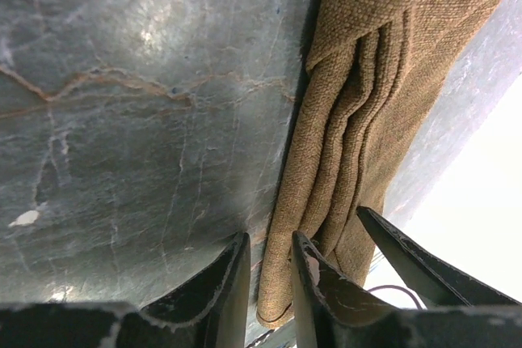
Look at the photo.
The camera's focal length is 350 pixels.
Input: What is the distance that the fingertips are from the cloth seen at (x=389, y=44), in meters? Use a full sentence.
Output: The straight-line distance between the gripper tips and the cloth is 0.088 m.
